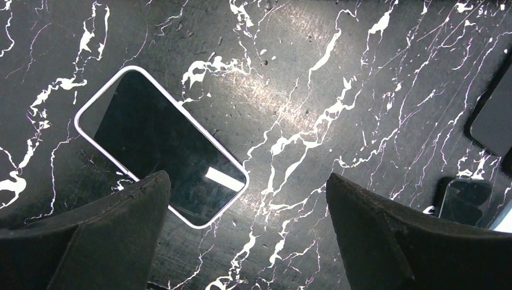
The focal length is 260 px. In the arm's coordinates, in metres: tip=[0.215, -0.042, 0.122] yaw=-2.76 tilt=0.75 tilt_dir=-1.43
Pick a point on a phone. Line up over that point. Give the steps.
Phone: pixel (132, 120)
Spot straight below the gripper: (225, 151)
Error right in the picture ≈ -0.080 m
Error up in the picture ≈ 0.029 m
Picture right, in the arm's axes = (cos(yaw), sin(yaw)) = (cos(-2.76), sin(-2.76)) = (-0.928, -0.372)
Picture up, in the arm's axes = (-sin(yaw), cos(yaw)) = (0.372, -0.928)
Move = error right × picture right + error up × picture up = -0.080 × (-0.928, -0.372) + 0.029 × (0.372, -0.928) = (0.085, 0.003) m
New position = tip + move = (0.215, -0.042) + (0.085, 0.003) = (0.300, -0.039) m
Length of the move = √(0.085² + 0.003²) = 0.085 m
Lined up before moving (within 0.02 m)? 0.085 ≥ 0.02, so no
